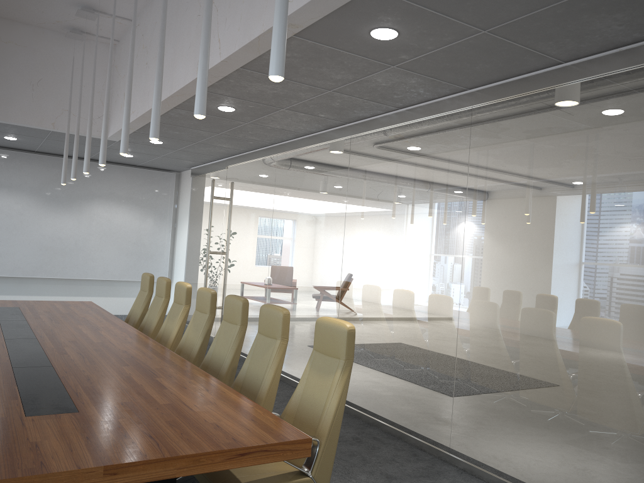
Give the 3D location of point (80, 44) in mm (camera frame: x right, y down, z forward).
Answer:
(-3809, -3104, 8808)

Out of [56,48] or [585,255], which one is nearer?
[585,255]

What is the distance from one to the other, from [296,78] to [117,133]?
445cm

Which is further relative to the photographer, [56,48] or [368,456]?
[56,48]

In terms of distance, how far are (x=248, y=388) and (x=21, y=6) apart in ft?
21.5

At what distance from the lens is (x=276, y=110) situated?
6546mm

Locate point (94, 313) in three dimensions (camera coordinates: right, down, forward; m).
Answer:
(-2.90, 0.92, 7.12)

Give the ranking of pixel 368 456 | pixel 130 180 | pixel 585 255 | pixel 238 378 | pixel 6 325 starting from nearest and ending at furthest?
1. pixel 585 255
2. pixel 238 378
3. pixel 368 456
4. pixel 6 325
5. pixel 130 180

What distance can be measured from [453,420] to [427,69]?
3182 mm

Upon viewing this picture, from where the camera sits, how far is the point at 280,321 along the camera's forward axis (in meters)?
4.48

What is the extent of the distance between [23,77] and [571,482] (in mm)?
8751

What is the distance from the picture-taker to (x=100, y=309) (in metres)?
7.60

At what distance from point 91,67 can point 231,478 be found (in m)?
7.60

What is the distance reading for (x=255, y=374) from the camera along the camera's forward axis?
456 cm

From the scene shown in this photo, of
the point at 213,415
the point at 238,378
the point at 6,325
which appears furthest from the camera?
the point at 6,325

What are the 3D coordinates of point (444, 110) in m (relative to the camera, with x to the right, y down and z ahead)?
(1.22, -1.30, 5.54)

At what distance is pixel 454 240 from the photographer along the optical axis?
210 inches

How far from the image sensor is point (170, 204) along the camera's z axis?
12.6 m

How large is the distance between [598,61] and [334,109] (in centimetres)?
287

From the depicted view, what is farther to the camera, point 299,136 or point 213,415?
point 299,136

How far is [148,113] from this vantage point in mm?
7120

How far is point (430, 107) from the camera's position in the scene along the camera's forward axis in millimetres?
5722

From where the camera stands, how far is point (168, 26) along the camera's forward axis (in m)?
6.42
